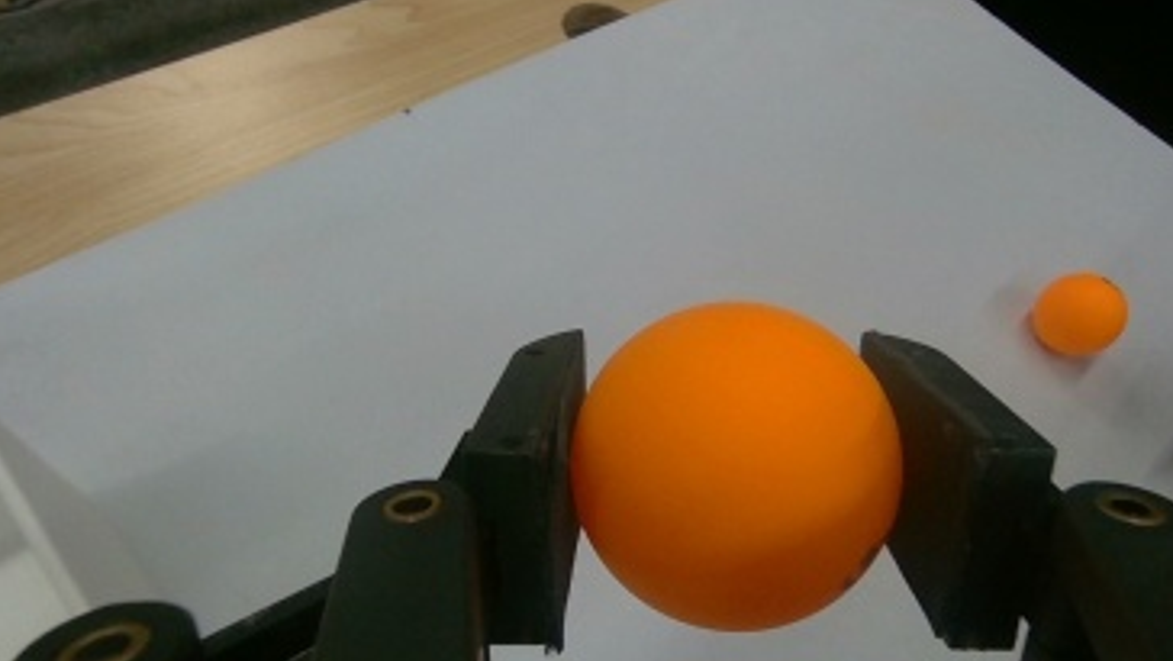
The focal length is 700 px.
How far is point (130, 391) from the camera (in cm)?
25.0
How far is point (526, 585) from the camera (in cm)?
7.9
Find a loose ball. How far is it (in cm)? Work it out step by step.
Pixel: (1081, 314)
Edge pixels: (1048, 285), (1108, 344)
Span in the image = √((1108 - 1048)² + (344 - 285)²) = 84 px
True span ≈ 3.8 cm
Distance from the camera = focal length × true span / span in the image = 700 × 3.8 / 84 = 31.7 cm
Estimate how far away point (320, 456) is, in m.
0.253
